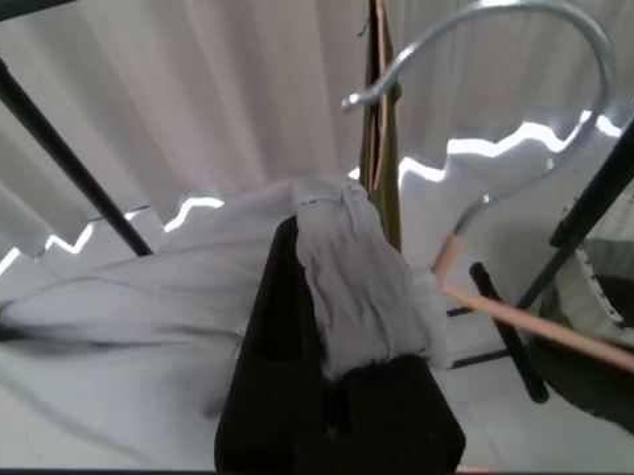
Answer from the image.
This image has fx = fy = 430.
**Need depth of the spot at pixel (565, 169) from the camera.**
5.0 feet

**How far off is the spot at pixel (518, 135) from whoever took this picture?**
5.2 feet

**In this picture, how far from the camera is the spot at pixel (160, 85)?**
3.6 feet

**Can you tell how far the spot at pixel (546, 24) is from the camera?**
4.0 feet

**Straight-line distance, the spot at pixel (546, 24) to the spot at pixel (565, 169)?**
1.7 feet

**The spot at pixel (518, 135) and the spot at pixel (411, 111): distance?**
1.6 feet

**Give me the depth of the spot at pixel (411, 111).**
4.4 feet

